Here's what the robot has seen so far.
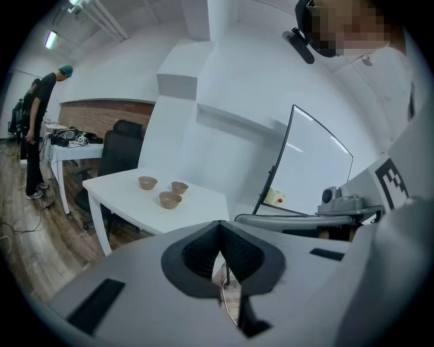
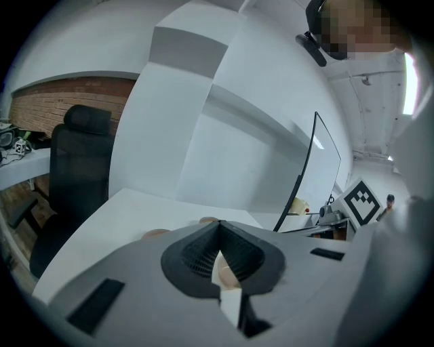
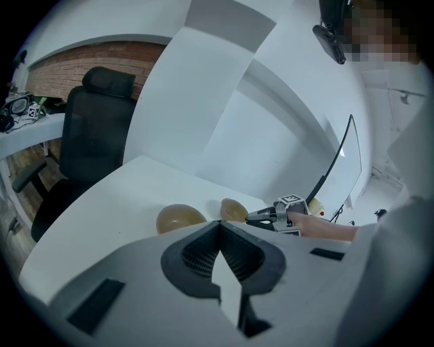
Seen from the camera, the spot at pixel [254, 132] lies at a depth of 67cm.
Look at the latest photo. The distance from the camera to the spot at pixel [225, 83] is 38cm.
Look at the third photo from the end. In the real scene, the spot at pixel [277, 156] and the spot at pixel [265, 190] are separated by 51cm, point to point.
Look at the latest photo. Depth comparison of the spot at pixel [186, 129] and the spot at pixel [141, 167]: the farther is the spot at pixel [186, 129].
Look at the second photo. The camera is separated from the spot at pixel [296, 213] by 62cm.
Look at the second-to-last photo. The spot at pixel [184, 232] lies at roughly 8cm from the camera.
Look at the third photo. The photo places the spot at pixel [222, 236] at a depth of 10cm.
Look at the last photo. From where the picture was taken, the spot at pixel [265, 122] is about 64cm away.
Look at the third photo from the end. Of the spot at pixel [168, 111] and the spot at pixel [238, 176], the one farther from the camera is the spot at pixel [238, 176].
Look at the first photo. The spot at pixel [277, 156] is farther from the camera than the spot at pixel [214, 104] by 20cm.
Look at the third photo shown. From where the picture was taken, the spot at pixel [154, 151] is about 47cm away.
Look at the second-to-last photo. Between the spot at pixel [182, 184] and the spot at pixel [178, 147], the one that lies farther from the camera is the spot at pixel [182, 184].
